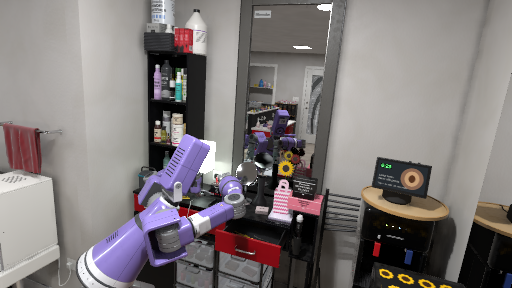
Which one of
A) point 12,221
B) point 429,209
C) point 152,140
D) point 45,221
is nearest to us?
point 429,209

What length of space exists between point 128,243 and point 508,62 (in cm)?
176.4

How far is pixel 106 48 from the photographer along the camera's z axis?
5.455ft

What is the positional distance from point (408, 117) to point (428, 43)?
42.7 centimetres

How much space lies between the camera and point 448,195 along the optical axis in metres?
1.654

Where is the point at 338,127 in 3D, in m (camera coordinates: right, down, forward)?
(0.541, -0.108, 1.855)

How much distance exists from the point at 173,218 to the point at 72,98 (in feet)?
3.425

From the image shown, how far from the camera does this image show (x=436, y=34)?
1.584 meters

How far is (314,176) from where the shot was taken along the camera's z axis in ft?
6.376

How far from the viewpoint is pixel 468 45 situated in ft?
5.065

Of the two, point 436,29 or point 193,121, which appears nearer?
point 436,29

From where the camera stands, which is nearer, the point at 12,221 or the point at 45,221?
the point at 12,221

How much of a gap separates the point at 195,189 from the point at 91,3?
1177 millimetres

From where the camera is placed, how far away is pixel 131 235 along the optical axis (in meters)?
1.180

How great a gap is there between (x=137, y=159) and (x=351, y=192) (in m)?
1.518

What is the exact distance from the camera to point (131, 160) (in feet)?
6.500

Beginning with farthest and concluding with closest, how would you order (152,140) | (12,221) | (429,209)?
(152,140) > (12,221) > (429,209)

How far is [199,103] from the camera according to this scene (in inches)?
81.11

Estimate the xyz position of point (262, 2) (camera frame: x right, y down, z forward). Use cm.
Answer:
(4.3, -92.5, 184.9)

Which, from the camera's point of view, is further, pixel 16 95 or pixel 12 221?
pixel 16 95

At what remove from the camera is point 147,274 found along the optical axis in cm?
211.1

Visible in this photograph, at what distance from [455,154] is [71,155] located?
2.260 metres

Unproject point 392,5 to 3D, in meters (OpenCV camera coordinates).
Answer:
(0.787, -0.798, 1.629)
